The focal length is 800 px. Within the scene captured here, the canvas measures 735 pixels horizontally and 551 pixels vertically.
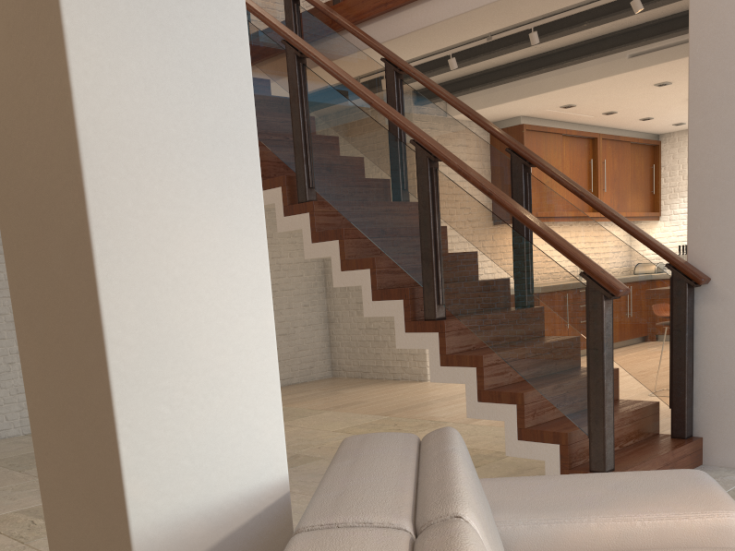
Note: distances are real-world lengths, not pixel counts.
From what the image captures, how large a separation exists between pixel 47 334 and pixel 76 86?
1.78ft

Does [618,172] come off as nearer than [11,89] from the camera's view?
No

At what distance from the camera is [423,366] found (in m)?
8.94

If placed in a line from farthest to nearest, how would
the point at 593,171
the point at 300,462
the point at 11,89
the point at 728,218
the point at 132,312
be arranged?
the point at 593,171 → the point at 300,462 → the point at 728,218 → the point at 11,89 → the point at 132,312

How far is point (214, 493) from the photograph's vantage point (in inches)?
70.0

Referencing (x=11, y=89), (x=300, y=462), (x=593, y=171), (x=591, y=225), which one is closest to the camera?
(x=11, y=89)

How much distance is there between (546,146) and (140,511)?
887cm

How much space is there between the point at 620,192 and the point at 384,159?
23.3 ft

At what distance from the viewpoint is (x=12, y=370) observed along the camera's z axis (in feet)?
23.6

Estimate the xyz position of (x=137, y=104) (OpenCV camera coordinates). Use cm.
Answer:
(-47, -34, 172)

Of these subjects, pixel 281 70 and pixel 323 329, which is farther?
pixel 323 329

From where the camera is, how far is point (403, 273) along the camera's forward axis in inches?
198

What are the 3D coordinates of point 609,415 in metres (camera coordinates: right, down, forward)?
(1.17, 0.67, 3.89)

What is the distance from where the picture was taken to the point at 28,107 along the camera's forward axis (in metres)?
1.76

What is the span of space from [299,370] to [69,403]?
25.9 ft

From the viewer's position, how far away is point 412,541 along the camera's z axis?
1391 millimetres

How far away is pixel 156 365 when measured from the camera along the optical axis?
5.58ft

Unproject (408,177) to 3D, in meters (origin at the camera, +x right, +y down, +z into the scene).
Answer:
(0.23, -0.53, 4.72)

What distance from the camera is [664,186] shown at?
11886 millimetres

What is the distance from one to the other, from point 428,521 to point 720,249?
3.54 metres

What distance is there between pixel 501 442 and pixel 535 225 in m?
1.94

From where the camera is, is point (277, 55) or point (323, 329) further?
point (323, 329)

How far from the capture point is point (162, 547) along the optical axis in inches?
65.8
